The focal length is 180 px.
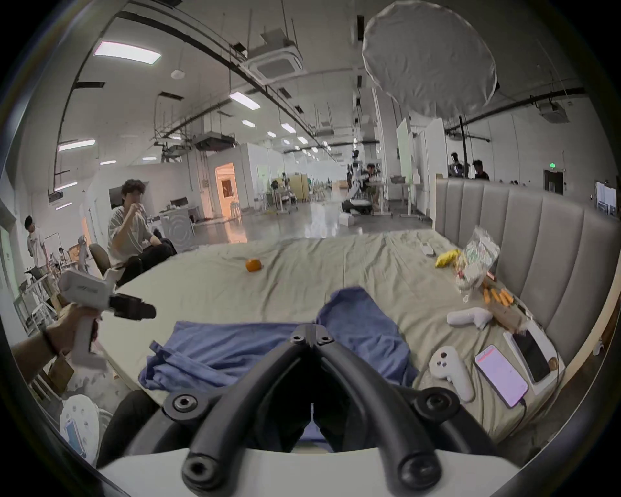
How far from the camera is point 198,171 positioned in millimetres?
6347

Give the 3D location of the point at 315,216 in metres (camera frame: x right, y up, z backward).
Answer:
(0.127, 0.795, -4.551)

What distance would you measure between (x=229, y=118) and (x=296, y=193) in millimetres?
4561

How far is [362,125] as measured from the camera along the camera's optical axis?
5840 millimetres

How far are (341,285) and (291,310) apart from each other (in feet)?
0.652

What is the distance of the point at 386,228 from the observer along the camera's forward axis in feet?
9.462

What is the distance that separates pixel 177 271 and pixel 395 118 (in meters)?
6.518

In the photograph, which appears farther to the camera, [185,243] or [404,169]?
[404,169]

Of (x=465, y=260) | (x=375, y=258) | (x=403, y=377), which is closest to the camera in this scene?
(x=403, y=377)

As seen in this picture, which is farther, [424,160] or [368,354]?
[424,160]

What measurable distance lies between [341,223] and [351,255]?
8.922 feet

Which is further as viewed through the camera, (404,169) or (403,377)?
(404,169)

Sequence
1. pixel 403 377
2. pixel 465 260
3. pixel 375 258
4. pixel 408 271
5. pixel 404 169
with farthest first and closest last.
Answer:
pixel 404 169 → pixel 375 258 → pixel 408 271 → pixel 465 260 → pixel 403 377

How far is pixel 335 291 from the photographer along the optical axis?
597 mm

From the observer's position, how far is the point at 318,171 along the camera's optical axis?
6.772m

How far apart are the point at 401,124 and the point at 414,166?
105.0cm

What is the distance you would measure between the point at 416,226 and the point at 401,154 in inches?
82.06

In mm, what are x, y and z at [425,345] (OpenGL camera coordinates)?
(260, -220, -327)

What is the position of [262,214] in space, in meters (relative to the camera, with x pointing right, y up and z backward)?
(-1.619, 1.138, -5.947)

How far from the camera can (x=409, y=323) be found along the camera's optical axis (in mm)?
403

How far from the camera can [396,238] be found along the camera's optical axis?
0.986 m

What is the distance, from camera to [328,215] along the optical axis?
4.426 m

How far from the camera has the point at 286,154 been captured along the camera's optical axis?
6844 mm
